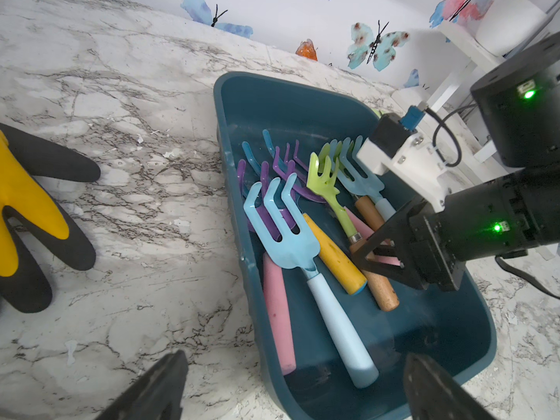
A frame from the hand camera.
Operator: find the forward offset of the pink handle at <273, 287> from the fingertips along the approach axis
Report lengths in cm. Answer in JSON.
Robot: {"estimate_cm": 12.8}
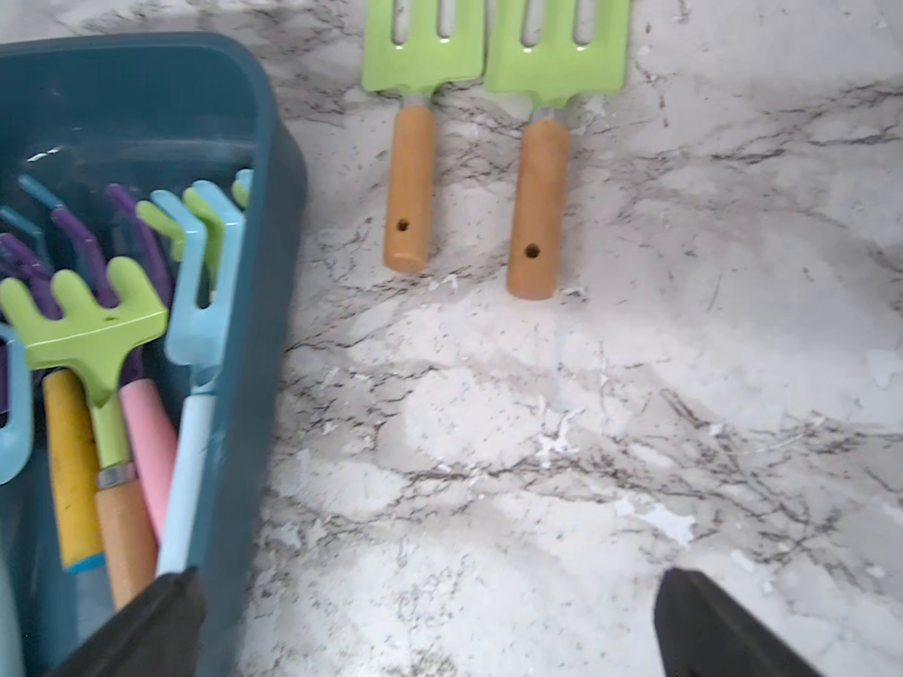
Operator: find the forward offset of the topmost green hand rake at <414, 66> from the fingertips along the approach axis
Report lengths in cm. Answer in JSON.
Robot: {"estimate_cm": 25.1}
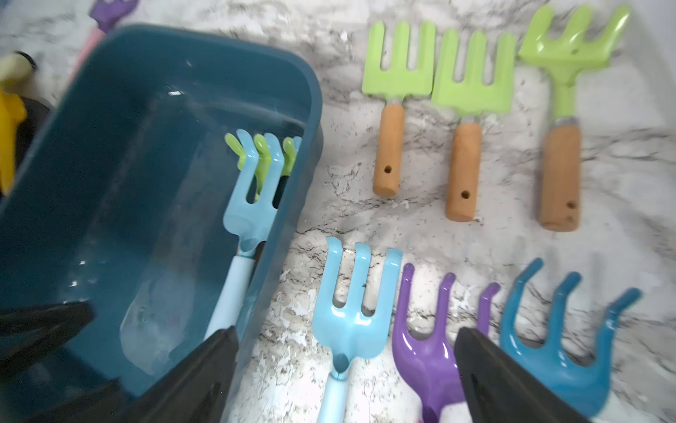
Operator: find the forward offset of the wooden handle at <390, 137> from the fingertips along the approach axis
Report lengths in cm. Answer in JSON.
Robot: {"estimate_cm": 15.4}
